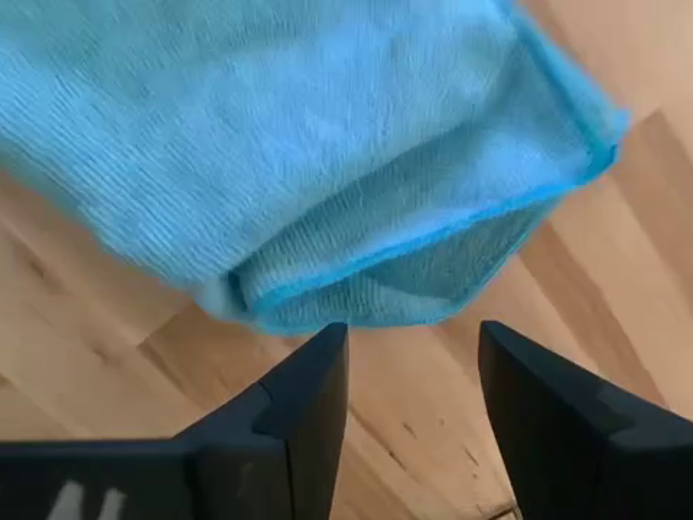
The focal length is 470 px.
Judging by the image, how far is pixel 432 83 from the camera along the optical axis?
151mm

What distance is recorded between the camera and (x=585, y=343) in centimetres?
18.5

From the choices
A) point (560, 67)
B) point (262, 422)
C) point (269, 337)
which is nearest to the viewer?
point (262, 422)

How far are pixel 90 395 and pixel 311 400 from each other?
15.1cm

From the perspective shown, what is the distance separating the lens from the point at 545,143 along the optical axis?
0.15 metres

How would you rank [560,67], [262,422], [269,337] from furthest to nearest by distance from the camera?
[269,337]
[560,67]
[262,422]

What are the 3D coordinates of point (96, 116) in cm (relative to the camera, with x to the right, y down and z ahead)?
(-7.8, -4.5, 15.0)

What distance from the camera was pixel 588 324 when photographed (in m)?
0.18

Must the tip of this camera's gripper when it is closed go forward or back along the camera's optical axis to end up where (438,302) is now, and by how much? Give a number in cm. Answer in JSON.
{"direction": "forward", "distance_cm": 6.4}

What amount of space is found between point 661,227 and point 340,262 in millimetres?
125

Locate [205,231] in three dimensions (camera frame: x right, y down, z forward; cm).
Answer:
(-4.4, -0.9, 15.0)

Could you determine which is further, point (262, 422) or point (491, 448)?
point (491, 448)

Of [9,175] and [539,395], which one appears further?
[9,175]

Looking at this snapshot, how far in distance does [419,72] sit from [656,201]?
10.3cm

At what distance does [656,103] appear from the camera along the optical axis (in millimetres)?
161

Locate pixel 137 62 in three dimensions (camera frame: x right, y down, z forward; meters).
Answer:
(-0.066, -0.062, 0.151)

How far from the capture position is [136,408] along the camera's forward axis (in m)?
0.18

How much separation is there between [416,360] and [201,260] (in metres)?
0.09

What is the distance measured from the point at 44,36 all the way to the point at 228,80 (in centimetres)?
5.7

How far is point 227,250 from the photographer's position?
151 mm

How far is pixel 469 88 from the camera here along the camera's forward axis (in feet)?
0.50

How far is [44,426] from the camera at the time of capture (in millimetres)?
186

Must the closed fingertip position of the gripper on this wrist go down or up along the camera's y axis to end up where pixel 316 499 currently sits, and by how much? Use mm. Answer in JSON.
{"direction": "down", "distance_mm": 18}

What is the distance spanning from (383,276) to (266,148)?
0.06 m

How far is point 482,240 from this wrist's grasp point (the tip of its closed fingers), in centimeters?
6.8

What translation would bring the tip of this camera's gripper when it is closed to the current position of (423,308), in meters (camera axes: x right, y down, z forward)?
(0.012, -0.001, 0.064)

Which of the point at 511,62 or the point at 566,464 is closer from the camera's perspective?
the point at 566,464
